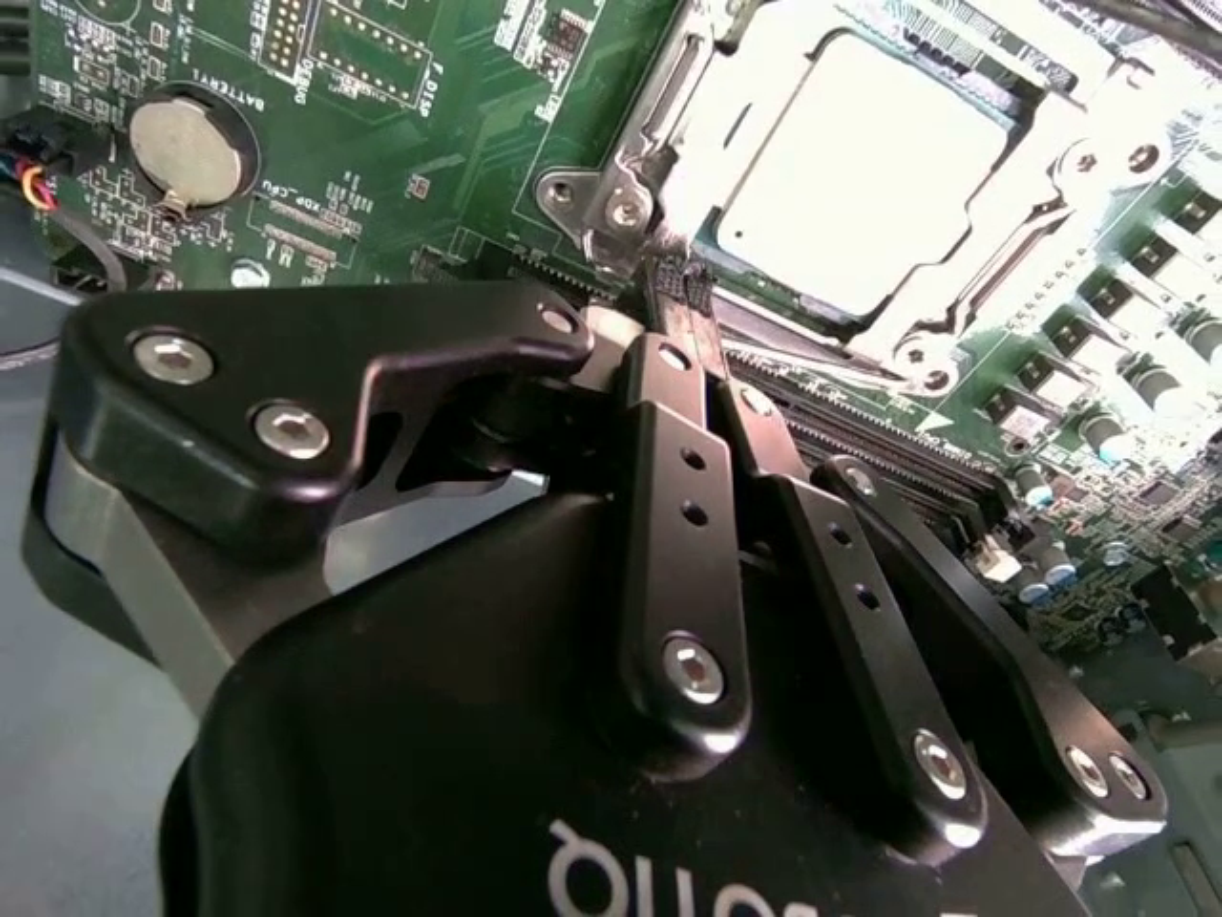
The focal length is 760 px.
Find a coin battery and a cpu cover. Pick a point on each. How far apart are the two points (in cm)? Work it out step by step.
Coin battery: at (182, 151), depth ≈ 13.9 cm
Cpu cover: at (1049, 209), depth ≈ 14.4 cm
Gap in the image plane ≈ 16.4 cm
Depth gap = 14.4 - 13.9 = 0.5 cm
Straight-line distance = √(gap in the image plane² + depth gap²) = √(16.4² + 0.5²) = 16.4 cm
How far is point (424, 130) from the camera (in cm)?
14.2
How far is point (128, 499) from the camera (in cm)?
7.2
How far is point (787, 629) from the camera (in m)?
0.094
